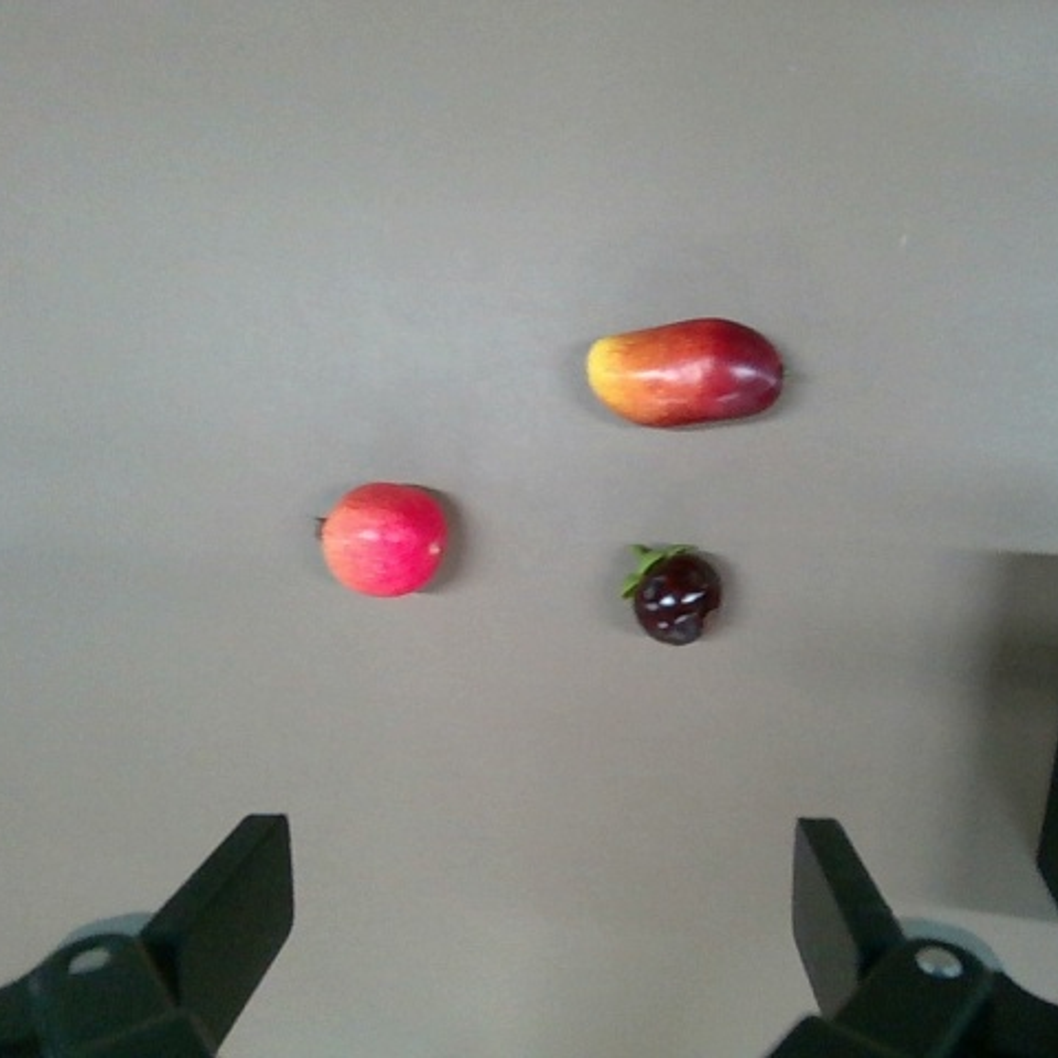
Which of the two gets the larger horizontal pixel coordinate, the small dark purple fruit at (677, 594) or the smooth pink-red round fruit at (382, 541)?
A) the small dark purple fruit
B) the smooth pink-red round fruit
A
Sliding the smooth pink-red round fruit at (382, 541) straight sideways in the image until it meets the small dark purple fruit at (677, 594), which direction would it travel: left or right?
A) left
B) right
B
